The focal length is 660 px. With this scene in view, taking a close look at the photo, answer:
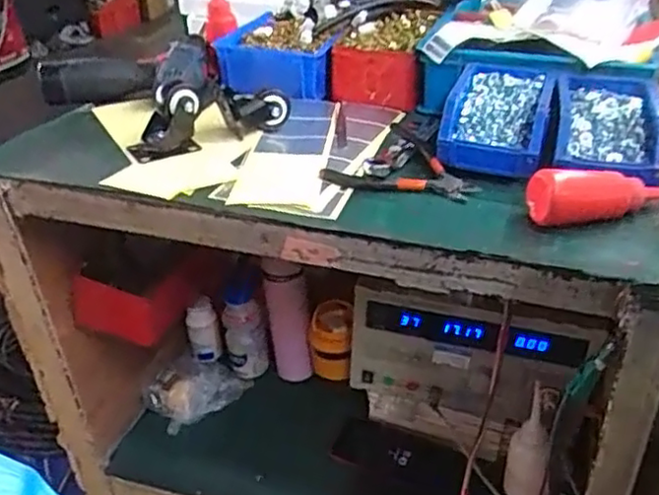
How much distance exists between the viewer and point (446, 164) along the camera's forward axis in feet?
2.183

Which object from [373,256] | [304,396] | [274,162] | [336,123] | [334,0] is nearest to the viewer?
[373,256]

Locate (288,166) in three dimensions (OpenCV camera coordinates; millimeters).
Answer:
(-43, -86, 699)

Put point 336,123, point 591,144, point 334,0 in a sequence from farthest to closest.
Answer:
point 334,0, point 336,123, point 591,144

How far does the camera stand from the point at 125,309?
32.24 inches

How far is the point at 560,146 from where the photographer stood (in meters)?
0.622

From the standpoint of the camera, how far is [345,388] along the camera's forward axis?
39.40 inches

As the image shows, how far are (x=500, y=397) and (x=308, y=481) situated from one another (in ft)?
0.925

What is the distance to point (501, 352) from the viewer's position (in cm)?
85.4

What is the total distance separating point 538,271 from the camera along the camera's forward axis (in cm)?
53.2

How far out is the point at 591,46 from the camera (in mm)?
833

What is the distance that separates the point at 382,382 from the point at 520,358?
0.201 meters

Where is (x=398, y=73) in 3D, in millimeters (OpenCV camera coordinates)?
(86, -217, 820)

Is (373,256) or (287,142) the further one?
(287,142)

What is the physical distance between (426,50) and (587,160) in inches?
9.60

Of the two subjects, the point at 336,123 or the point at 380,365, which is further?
the point at 380,365

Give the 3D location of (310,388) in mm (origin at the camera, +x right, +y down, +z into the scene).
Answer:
(-28, 217, 1023)

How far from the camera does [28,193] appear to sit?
67.5cm

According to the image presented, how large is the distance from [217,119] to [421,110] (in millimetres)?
253

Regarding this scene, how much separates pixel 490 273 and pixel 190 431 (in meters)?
0.619

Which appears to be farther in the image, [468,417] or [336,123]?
[468,417]

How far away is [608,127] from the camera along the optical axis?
0.653 meters

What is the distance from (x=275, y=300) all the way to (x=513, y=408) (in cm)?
40.0
